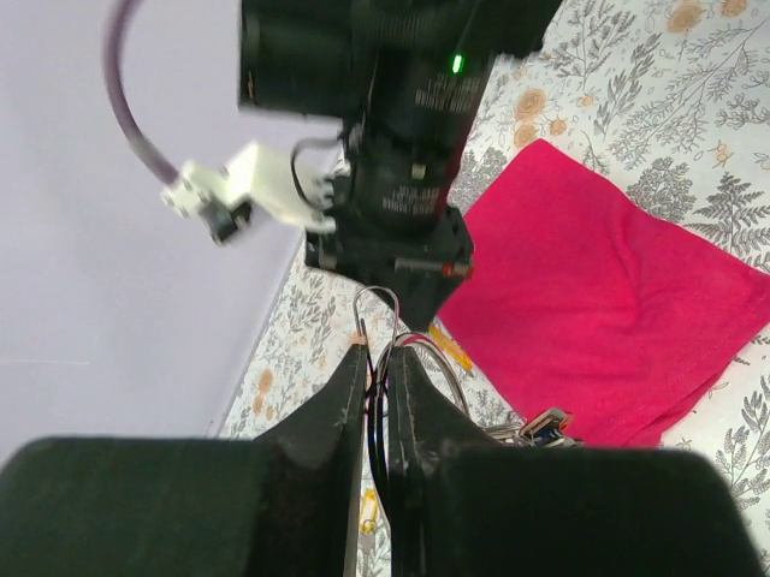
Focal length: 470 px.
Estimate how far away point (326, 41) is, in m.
0.188
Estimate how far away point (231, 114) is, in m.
0.692
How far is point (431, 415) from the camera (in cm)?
8.7
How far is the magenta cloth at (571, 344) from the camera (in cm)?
41.2
